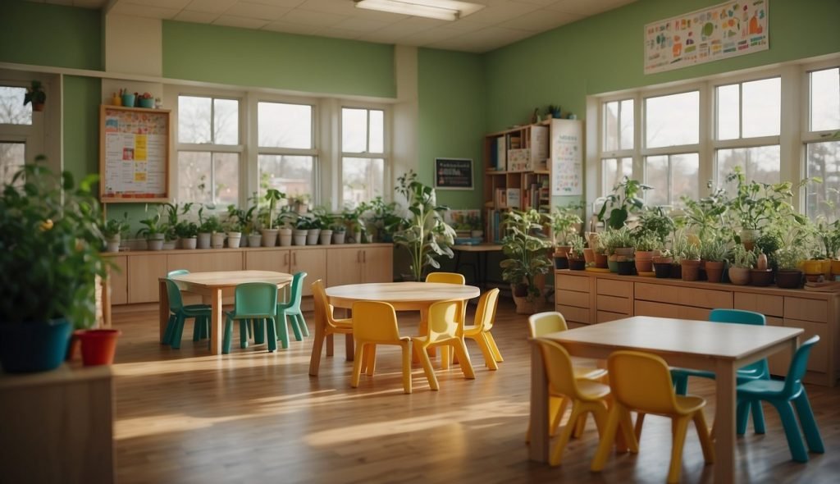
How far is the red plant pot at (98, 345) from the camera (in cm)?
280.5
